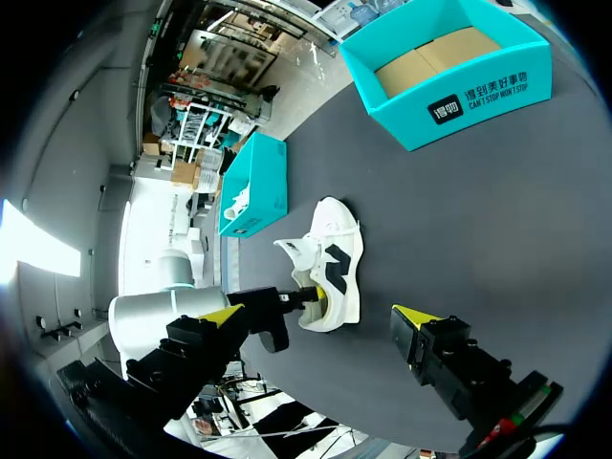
Who's farther from the camera here, the shoe at (x=338, y=273) or the shoebox at (x=459, y=92)? -> The shoe
Which one's further back, the point at (x=156, y=157) or the point at (x=271, y=238)? -> The point at (x=156, y=157)
Tell me the depth offset from the point at (x=274, y=295) to the point at (x=214, y=263). Roughly is fine. -> 113cm
what is distance between the point at (x=242, y=371) and the shoebox at (x=459, y=92)
Roughly is fine. -> 250cm
how much behind the point at (x=264, y=362) is the point at (x=165, y=210)
Roughly is fine. -> 279cm
Find the depth of the point at (x=242, y=371). Roughly is fine. -> 170cm
